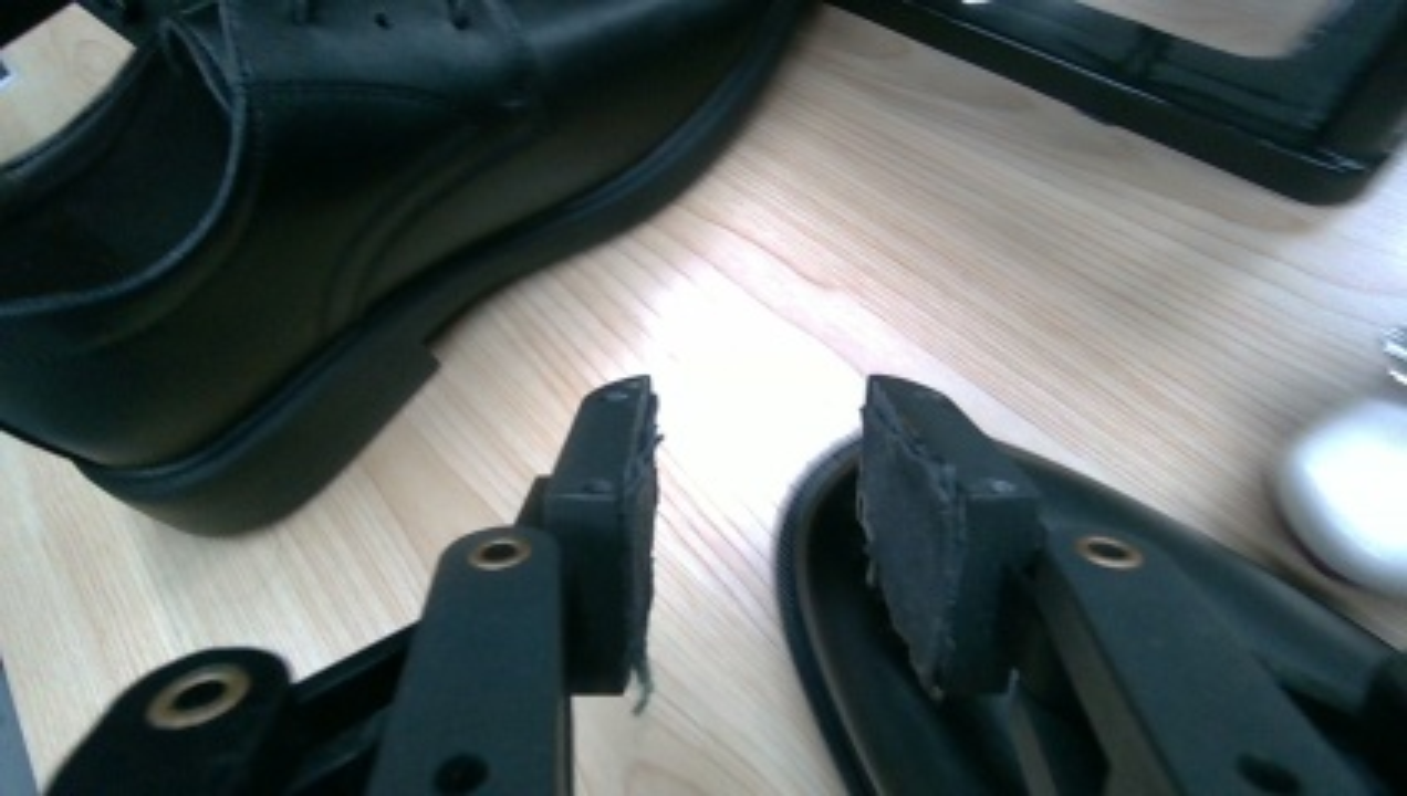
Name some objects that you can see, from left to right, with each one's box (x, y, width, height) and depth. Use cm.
black leather shoe: [0, 0, 806, 531], 16.4 cm
black leather shoe: [777, 385, 630, 411], 9.5 cm
white computer mouse: [1274, 385, 133, 212], 14.0 cm

